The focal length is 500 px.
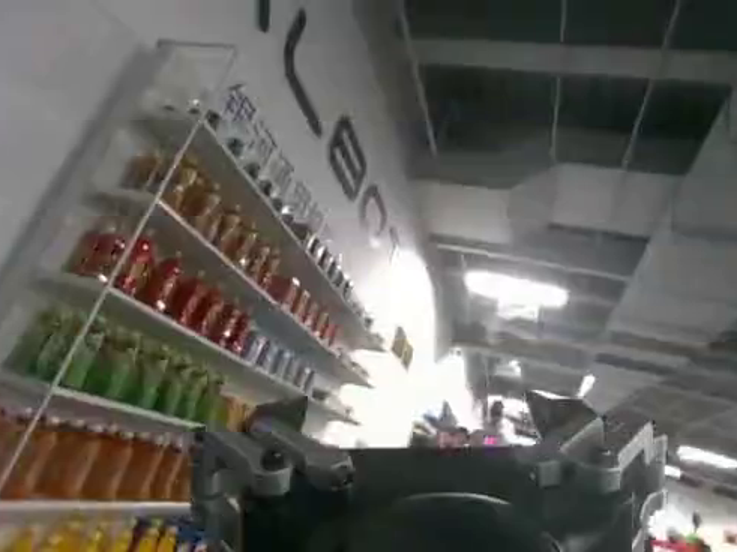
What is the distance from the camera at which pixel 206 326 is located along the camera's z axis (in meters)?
2.079

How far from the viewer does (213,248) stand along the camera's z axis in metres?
1.867

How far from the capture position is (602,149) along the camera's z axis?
3.989 meters

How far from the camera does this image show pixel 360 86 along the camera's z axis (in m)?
3.473

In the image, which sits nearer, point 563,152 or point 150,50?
point 150,50

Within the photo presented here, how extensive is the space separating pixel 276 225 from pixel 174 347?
2.224 ft

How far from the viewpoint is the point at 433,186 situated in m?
4.711

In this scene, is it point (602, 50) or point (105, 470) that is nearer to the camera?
point (105, 470)

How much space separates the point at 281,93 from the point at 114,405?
1.750 meters

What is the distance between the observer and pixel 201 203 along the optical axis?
1.854 m

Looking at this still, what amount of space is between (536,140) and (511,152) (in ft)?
0.802

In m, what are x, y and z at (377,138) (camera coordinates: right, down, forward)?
(0.076, -1.072, 3.919)

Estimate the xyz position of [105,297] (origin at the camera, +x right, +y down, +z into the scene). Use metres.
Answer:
(-0.795, 0.067, 1.549)

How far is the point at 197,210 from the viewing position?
185.1 cm

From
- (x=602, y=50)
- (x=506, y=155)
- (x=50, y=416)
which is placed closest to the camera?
(x=50, y=416)

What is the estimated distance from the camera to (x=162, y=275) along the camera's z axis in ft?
5.966

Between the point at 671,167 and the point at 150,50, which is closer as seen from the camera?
the point at 150,50

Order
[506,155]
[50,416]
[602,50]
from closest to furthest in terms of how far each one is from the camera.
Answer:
[50,416] → [602,50] → [506,155]

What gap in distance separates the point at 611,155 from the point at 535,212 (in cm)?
95.1

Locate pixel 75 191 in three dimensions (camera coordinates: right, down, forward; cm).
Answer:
(-95.1, -27.5, 167.2)

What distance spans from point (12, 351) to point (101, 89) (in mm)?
905

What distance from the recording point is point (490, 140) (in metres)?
4.576

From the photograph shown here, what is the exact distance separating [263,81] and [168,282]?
4.026 feet
